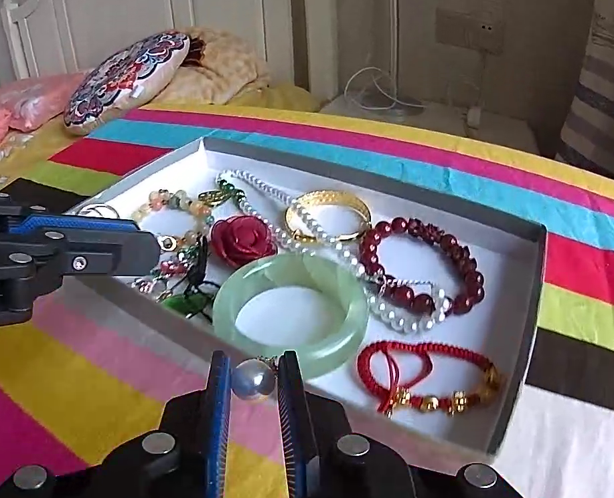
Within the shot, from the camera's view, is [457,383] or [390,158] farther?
[390,158]

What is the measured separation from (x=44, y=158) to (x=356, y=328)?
962mm

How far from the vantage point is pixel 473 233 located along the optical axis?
26.2cm

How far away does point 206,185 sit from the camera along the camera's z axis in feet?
1.109

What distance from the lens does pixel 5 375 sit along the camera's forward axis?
0.594 feet

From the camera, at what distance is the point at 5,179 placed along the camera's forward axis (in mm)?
754

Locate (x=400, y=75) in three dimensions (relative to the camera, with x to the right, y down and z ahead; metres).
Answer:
(0.256, -0.453, 0.999)

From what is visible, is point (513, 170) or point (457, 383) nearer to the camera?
point (457, 383)

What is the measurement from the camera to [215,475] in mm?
68

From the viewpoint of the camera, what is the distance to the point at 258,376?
0.117 metres

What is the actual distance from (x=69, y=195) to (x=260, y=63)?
86.2 cm

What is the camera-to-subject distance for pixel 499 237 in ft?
0.831

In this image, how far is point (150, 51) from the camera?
0.840m

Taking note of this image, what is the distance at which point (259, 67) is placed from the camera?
106.3 cm

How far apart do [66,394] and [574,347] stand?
0.916ft

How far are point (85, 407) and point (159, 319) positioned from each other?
0.060 meters

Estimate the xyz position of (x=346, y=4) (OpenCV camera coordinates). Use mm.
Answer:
(123, -639, 946)

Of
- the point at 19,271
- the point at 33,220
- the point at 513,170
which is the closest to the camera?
the point at 19,271

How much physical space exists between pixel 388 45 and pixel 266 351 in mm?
1010

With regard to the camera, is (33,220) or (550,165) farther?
(550,165)

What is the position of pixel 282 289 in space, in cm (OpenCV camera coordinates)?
(-1.4, 2.3, 23.5)

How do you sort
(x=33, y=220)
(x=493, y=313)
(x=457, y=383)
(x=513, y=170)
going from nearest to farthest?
(x=33, y=220) < (x=457, y=383) < (x=493, y=313) < (x=513, y=170)

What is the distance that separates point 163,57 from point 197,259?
78.4 cm
